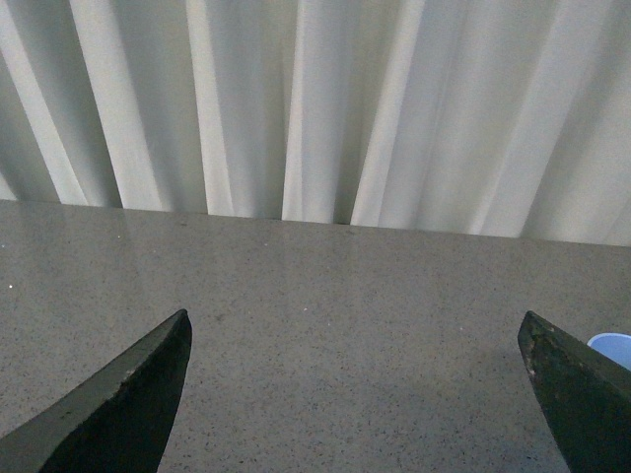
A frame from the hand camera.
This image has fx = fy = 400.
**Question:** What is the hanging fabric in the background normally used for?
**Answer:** Covering a window or screening off an area.

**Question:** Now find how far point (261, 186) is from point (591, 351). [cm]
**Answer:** 62.2 centimeters

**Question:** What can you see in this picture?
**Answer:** A speckled brownish-grey surface, a pale curtain behind it, two dark gripper fingers and part of a round blue object at the right edge.

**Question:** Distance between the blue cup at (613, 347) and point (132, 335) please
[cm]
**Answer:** 47.5 centimeters

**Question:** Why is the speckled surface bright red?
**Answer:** It isn't red; it's a brownish grey.

